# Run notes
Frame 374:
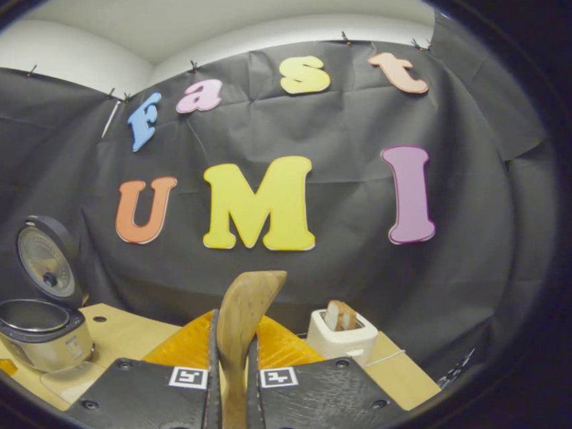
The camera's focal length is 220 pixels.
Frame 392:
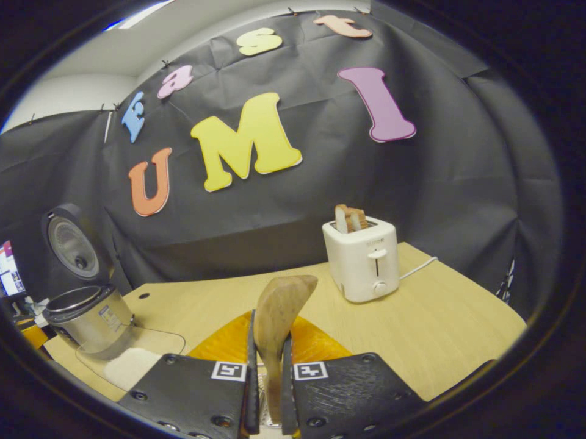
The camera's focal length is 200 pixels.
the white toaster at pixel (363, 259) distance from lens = 0.36 metres
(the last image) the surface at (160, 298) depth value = 0.57 metres
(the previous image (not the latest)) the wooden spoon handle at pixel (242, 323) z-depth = 0.09 metres
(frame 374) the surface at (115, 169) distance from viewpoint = 0.96 metres
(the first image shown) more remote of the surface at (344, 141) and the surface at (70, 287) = the surface at (344, 141)
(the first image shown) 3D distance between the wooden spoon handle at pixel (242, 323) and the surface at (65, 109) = 1.67 metres
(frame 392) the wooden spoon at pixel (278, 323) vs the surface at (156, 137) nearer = the wooden spoon at pixel (278, 323)
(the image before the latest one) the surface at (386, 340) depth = 0.57 metres
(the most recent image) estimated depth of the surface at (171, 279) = 0.79 metres
